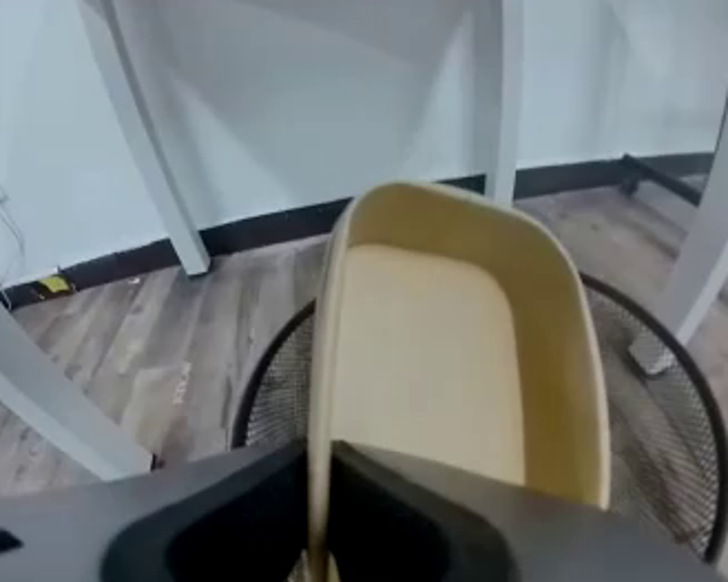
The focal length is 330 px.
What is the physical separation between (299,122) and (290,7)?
22.7 centimetres

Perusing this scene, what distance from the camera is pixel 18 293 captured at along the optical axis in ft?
2.364

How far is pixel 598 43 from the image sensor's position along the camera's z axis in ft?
2.000

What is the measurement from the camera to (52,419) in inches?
9.52

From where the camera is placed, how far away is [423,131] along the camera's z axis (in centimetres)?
69.4

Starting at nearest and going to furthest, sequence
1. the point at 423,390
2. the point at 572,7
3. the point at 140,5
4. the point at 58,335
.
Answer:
the point at 423,390 < the point at 140,5 < the point at 572,7 < the point at 58,335

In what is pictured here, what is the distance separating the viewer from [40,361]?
0.248 m

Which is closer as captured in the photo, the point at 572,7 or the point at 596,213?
the point at 572,7

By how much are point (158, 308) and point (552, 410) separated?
75.8 centimetres

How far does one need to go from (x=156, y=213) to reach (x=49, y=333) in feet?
1.414

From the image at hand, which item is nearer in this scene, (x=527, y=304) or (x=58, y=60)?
(x=527, y=304)

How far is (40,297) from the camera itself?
746 mm

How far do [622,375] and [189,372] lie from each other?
689 mm

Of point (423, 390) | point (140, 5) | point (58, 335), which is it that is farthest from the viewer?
point (58, 335)

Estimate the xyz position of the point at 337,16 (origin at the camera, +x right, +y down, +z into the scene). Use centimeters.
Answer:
(-3.8, -51.6, 51.8)

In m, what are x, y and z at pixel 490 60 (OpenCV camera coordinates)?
(0.274, -0.475, 0.601)

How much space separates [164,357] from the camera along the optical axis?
1.835ft

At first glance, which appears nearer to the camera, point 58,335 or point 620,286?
point 620,286

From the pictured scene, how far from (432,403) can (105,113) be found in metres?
0.804

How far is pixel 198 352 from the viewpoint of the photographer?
0.563m

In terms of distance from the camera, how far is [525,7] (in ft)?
1.807

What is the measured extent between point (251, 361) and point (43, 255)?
0.739 m

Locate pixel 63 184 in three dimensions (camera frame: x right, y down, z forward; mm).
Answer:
(-711, -250, 591)
